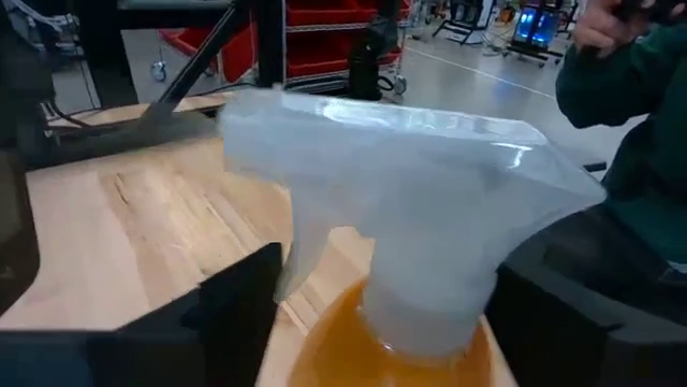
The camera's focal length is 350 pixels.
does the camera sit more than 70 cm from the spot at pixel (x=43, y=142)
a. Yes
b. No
b.

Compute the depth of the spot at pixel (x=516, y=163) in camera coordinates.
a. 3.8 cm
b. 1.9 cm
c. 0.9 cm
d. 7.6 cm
d.

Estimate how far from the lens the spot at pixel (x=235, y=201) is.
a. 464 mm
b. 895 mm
a.

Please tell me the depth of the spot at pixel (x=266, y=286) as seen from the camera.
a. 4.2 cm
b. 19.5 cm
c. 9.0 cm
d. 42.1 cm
c.

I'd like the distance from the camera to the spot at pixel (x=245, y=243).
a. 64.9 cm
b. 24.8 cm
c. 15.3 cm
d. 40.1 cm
d.

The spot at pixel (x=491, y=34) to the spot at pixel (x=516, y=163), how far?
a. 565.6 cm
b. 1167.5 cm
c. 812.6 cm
a.

